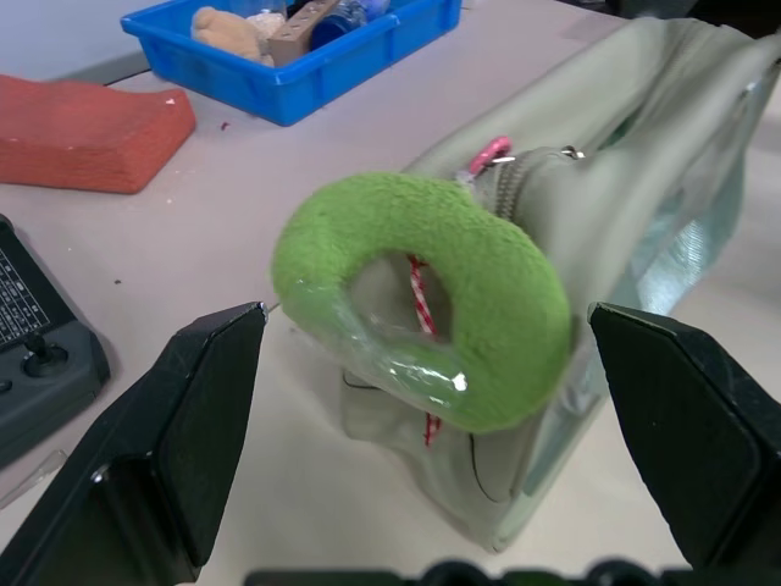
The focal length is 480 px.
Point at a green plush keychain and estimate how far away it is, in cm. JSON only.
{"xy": [486, 379], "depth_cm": 11.3}
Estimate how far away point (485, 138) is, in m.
0.15
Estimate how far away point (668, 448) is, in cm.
7.6
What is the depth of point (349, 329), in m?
0.11
